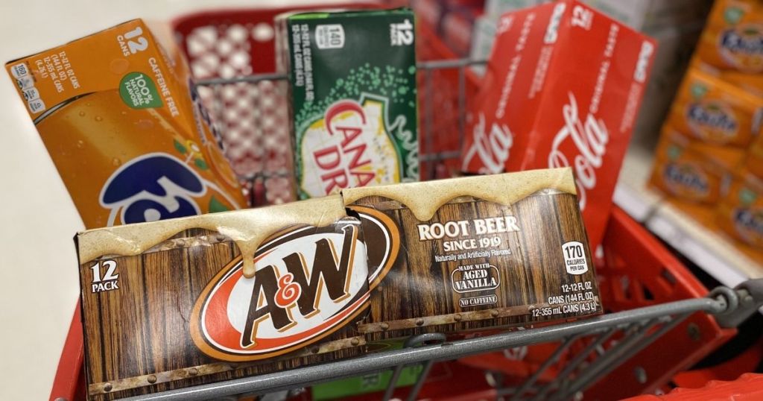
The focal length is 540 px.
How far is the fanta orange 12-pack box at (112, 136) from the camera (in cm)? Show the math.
Edges: (84, 37), (166, 219)
True size ≈ 23.6 cm
Size in the image = √((166 − 84)² + (219 − 37)²) = 200 px
Distance from the camera = focal length × true size / size in the image = 540 × 23.6 / 200 = 63.7 cm
